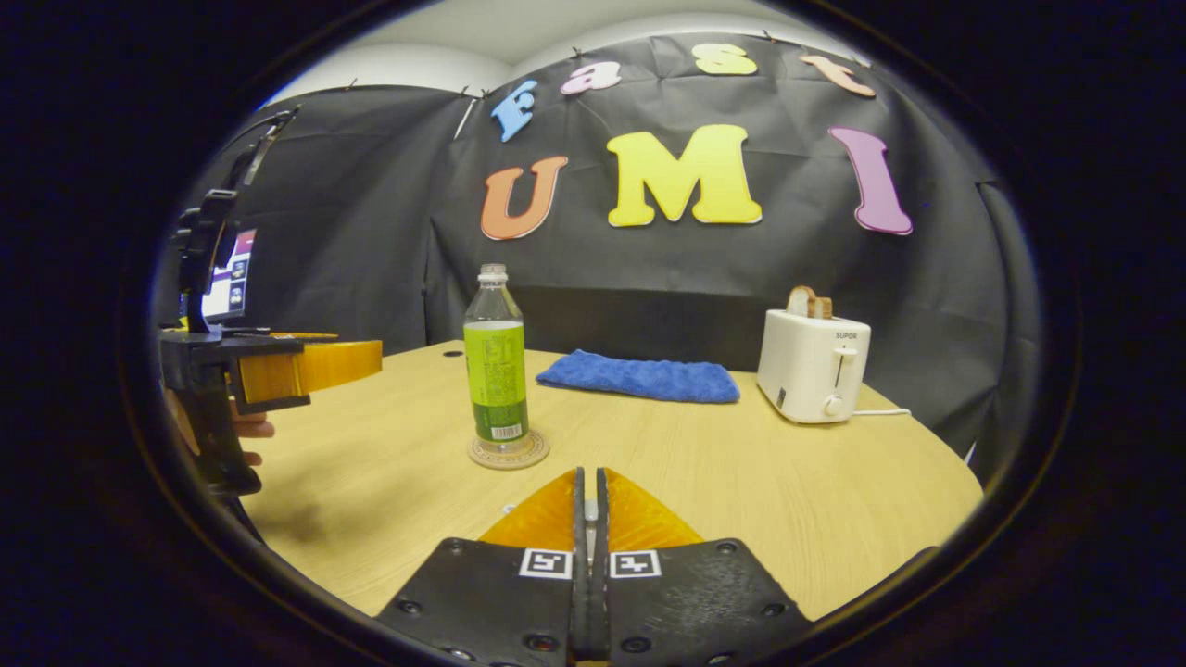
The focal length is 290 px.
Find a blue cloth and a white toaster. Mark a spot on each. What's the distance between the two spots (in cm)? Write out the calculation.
Blue cloth: at (669, 381), depth ≈ 49.1 cm
White toaster: at (813, 348), depth ≈ 30.6 cm
Offset across the image ≈ 16.8 cm
Depth offset = 49.1 - 30.6 = 18.5 cm
Distance = √(offset across the image² + depth offset²) = √(16.8² + 18.5²) = 25.0 cm
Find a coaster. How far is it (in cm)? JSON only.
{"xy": [504, 461], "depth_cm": 26.0}
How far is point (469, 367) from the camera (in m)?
0.264
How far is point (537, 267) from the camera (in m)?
0.735
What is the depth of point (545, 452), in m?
0.282
